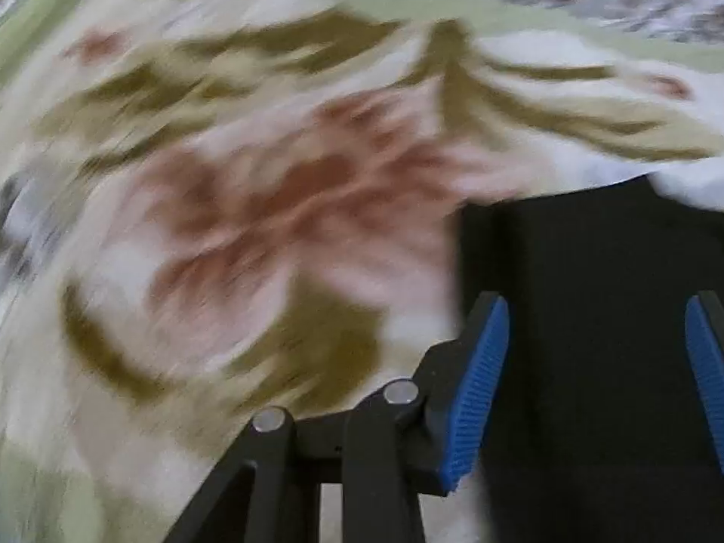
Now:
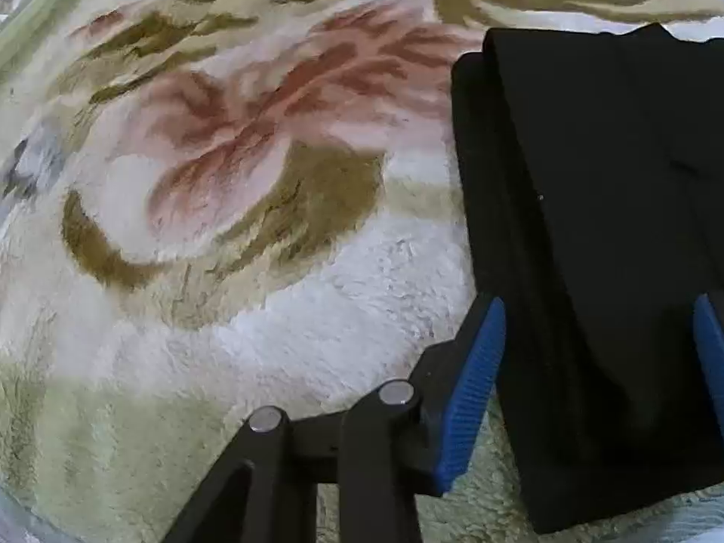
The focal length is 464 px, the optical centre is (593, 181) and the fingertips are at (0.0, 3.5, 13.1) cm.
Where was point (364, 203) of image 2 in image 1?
[368, 364]
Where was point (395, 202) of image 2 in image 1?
[397, 364]
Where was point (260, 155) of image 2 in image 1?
[262, 277]
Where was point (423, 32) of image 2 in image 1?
[426, 150]
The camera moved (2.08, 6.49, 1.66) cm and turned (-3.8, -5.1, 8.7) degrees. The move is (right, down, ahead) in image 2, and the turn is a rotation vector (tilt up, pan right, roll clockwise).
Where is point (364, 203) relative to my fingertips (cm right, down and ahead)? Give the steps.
In image 1: (368, 364)
Lens distortion: too large to triangulate
Depth by eye ≈ 15.5 cm
Right of the camera ≈ -8.4 cm
Down from the camera ≈ 0.8 cm
From the fingertips = (right, down, depth) − fingertips = (-8.4, 0.8, 15.5) − (0.0, 3.5, 13.1) = (-8.4, -2.7, 2.4) cm
Between the fingers? no
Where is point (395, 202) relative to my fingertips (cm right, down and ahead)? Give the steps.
In image 1: (397, 364)
Lens distortion: too large to triangulate
Depth by eye ≈ 15.9 cm
Right of the camera ≈ -7.2 cm
Down from the camera ≈ 0.8 cm
From the fingertips = (right, down, depth) − fingertips = (-7.2, 0.8, 15.9) − (0.0, 3.5, 13.1) = (-7.2, -2.7, 2.8) cm
Between the fingers? no
